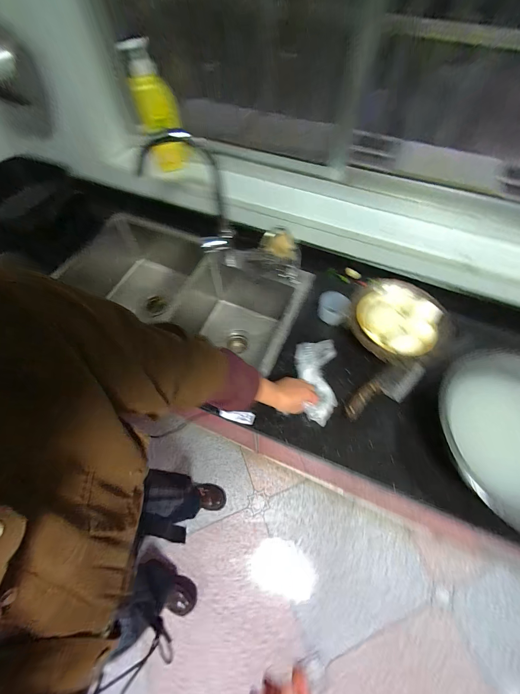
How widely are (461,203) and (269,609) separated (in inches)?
58.06

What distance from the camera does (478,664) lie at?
931 mm

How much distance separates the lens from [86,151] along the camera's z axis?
0.899 m

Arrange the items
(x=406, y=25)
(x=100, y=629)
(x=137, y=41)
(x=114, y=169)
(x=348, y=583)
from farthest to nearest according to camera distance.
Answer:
(x=348, y=583), (x=114, y=169), (x=406, y=25), (x=137, y=41), (x=100, y=629)

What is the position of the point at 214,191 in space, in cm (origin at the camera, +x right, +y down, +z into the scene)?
(-13.7, -46.7, 80.2)

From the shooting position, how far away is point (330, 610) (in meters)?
0.986

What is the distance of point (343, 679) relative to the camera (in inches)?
35.58

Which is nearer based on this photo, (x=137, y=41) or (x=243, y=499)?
(x=137, y=41)

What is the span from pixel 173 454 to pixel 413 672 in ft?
3.741

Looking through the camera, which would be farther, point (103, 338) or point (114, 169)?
point (114, 169)

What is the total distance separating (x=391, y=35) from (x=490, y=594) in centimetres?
187.7

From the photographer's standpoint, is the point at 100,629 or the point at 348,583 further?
the point at 348,583

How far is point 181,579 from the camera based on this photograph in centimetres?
100.4

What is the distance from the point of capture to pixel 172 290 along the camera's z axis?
999 mm

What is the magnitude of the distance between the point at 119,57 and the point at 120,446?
924mm

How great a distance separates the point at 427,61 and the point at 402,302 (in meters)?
0.838

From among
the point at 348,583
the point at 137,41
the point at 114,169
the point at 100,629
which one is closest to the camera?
the point at 100,629

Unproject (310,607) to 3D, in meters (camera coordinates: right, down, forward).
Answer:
(0.190, 0.970, 0.997)

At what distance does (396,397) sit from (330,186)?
60.2 centimetres

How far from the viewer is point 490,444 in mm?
656

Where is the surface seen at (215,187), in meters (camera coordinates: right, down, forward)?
(-0.133, -0.473, 0.792)

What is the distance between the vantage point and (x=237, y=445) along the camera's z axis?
48.75 inches

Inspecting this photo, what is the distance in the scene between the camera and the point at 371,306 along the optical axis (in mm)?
670
